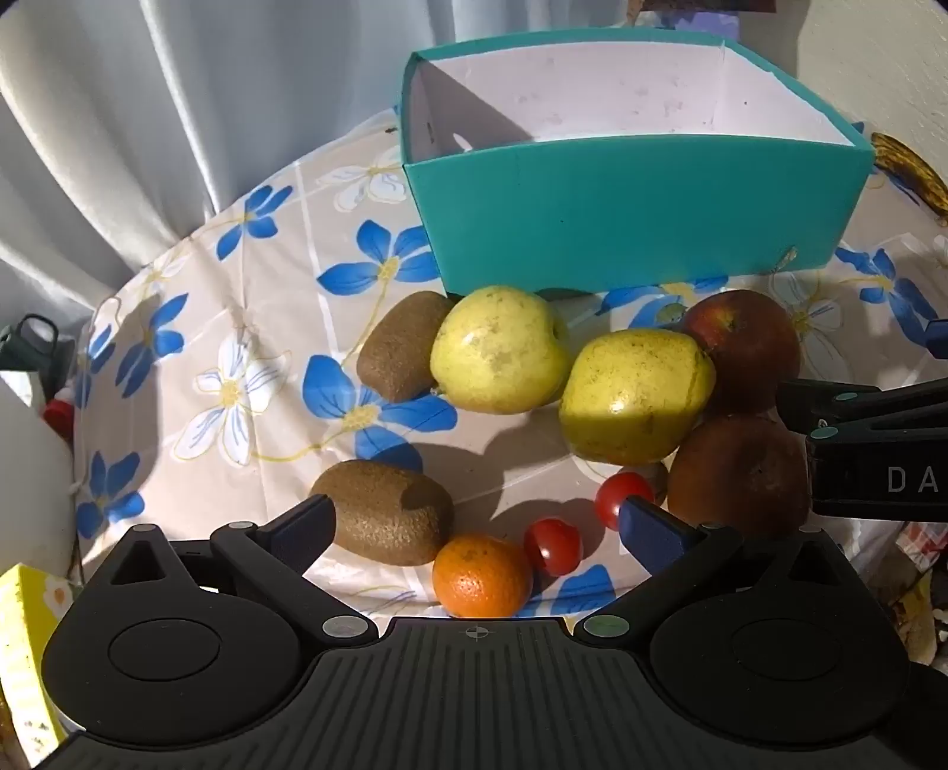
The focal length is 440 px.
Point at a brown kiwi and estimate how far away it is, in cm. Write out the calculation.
Location: (393, 365)
Opposite edges: (389, 401), (414, 293)
Size in the image = sqrt((414 - 389)^2 + (401 - 293)^2) = 111 px
Actual size ≈ 6.0 cm
Distance from the camera = focal length * actual size / size in the image = 440 * 6.0 / 111 = 23.8 cm
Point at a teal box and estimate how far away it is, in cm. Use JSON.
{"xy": [564, 159], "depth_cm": 17.8}
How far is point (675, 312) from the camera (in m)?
0.25
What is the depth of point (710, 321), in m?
0.19
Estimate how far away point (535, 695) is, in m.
0.04
